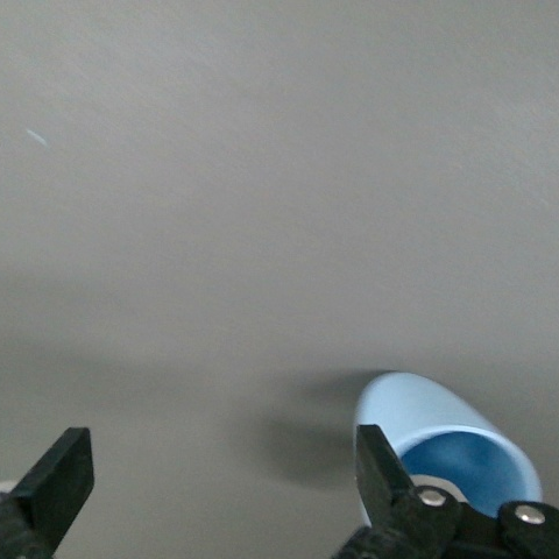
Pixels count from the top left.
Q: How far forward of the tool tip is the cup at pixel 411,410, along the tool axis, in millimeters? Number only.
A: 80
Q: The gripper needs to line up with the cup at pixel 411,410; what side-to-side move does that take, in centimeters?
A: right by 10
